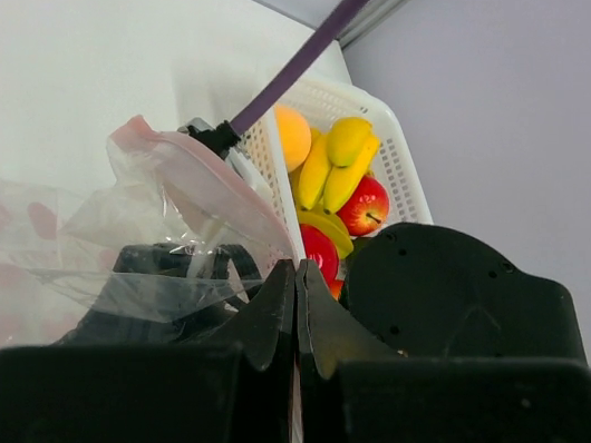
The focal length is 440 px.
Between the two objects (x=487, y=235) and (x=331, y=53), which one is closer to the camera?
(x=487, y=235)

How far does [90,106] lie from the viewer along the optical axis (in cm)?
41.5

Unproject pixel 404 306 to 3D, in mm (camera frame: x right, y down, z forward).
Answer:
(29, 23, 115)

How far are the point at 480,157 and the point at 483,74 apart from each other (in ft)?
0.432

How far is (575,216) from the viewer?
591 millimetres

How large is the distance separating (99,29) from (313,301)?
1.520ft

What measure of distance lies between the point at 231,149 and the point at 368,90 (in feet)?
2.320

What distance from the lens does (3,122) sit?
35.4 centimetres

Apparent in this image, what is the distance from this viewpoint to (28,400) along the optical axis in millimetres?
32

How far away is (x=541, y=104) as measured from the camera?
2.038ft

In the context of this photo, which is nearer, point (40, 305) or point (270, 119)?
point (40, 305)

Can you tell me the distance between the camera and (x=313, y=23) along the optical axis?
0.781 m

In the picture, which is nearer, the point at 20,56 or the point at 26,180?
the point at 26,180

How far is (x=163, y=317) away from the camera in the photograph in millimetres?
166

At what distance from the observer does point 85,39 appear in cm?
43.7

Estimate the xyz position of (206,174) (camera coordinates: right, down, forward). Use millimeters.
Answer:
(-36, -19, 175)

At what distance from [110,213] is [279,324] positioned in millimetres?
329

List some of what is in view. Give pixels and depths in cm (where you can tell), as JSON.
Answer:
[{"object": "zip-top bag", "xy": [171, 216]}, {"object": "pink zip strip", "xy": [193, 170], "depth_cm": 17.6}]
